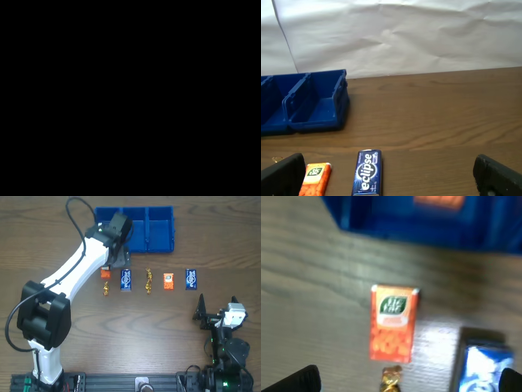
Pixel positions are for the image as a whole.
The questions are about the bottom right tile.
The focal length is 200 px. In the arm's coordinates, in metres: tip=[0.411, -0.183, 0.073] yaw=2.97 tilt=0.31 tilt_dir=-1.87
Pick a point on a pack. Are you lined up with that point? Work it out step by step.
Pack: at (477, 379)
Where the gripper would land: (407, 335)
Error right in the picture ≈ 0.056 m
Error up in the picture ≈ -0.031 m
Picture right, in the arm's axes = (cos(yaw), sin(yaw)) = (cos(2.97), sin(2.97)) = (-0.985, 0.171)
Picture up, in the arm's axes = (-sin(yaw), cos(yaw)) = (-0.171, -0.985)
Move = error right × picture right + error up × picture up = 0.056 × (-0.985, 0.171) + (-0.031) × (-0.171, -0.985) = (-0.050, 0.040) m
Target = tip + move = (0.411, -0.183) + (-0.050, 0.040) = (0.361, -0.143) m
Distance to move = √((-0.050)² + 0.040²) = 0.064 m
Lined up (within 0.02 m)? 0.064 ≥ 0.02, so no
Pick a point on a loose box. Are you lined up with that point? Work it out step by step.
Loose box: at (392, 323)
Where the gripper would land: (407, 335)
Error right in the picture ≈ -0.013 m
Error up in the picture ≈ 0.010 m
Picture right, in the arm's axes = (cos(yaw), sin(yaw)) = (cos(2.97), sin(2.97)) = (-0.985, 0.171)
Picture up, in the arm's axes = (-sin(yaw), cos(yaw)) = (-0.171, -0.985)
Move = error right × picture right + error up × picture up = -0.013 × (-0.985, 0.171) + 0.010 × (-0.171, -0.985) = (0.011, -0.012) m
Target = tip + move = (0.411, -0.183) + (0.011, -0.012) = (0.422, -0.195) m
Distance to move = √(0.011² + (-0.012)²) = 0.016 m
Lined up (within 0.02 m)? 0.016 < 0.02, so yes
